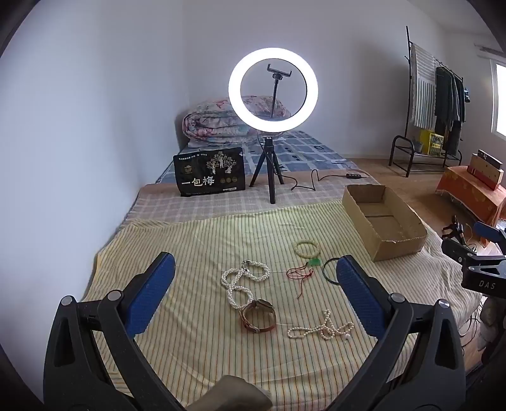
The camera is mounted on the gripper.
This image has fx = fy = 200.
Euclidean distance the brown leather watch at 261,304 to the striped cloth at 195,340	4.9 inches
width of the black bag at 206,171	5.7 inches
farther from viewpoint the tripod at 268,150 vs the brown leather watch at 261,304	the tripod
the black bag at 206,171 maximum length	9.2 inches
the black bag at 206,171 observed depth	24.8 inches
